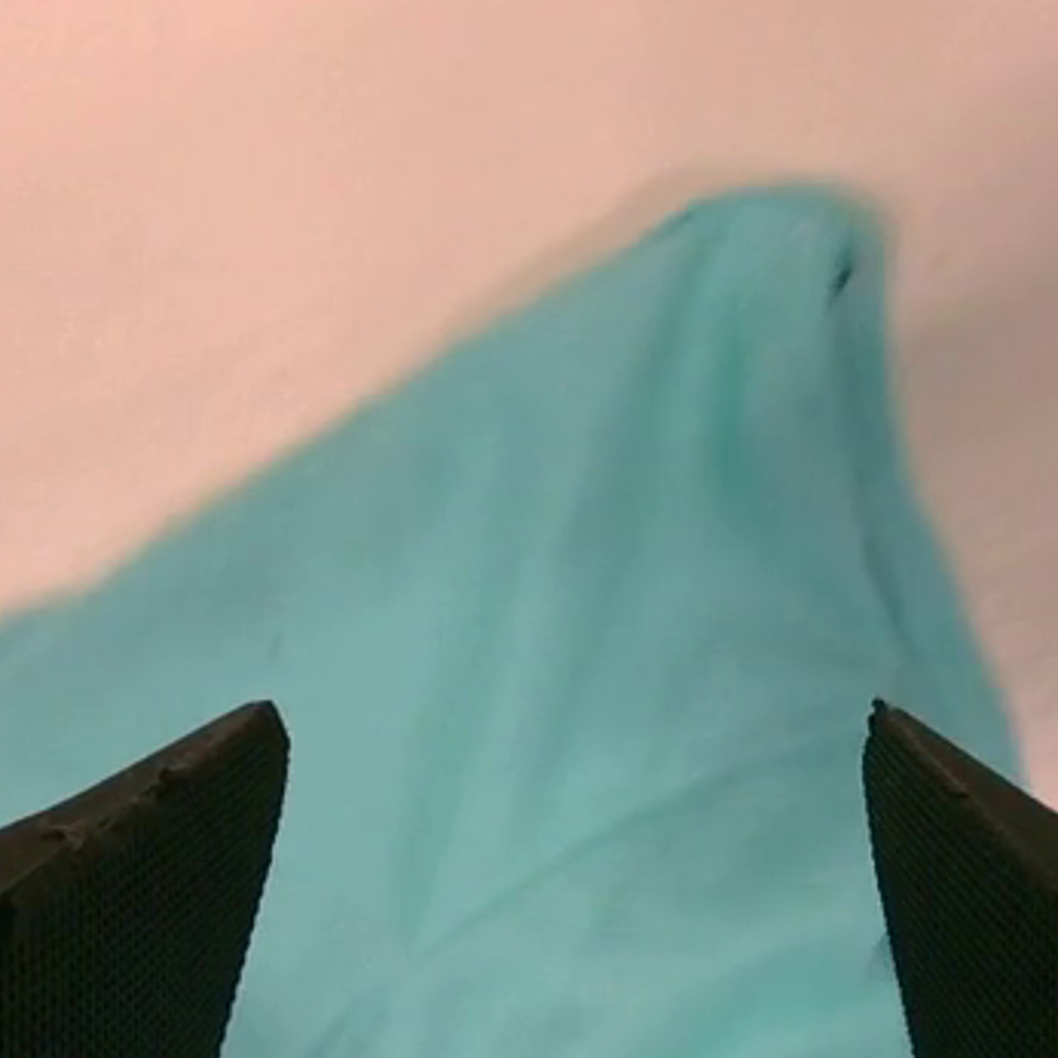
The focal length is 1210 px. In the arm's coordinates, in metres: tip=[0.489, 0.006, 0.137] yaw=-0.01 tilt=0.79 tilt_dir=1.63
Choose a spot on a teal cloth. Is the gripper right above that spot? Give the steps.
Teal cloth: at (573, 613)
Going straight down, the gripper lands at: (634, 622)
Error right in the picture: about -0.014 m
Error up in the picture: about 0.002 m
Picture right, in the arm's axes = (cos(yaw), sin(yaw)) = (cos(-0.01), sin(-0.01)) = (1.000, -0.010)
Picture up, in the arm's axes = (-sin(yaw), cos(yaw)) = (0.010, 1.000)
Move = error right * picture right + error up * picture up = -0.014 * (1.000, -0.010) + 0.002 * (0.010, 1.000) = (-0.014, 0.002) m
Goal = tip + move = (0.489, 0.006) + (-0.014, 0.002) = (0.475, 0.008) m
Length of the move = sqrt((-0.014)^2 + 0.002^2) = 0.014 m
Lined up (within 0.02 m)? 0.014 < 0.02, so yes
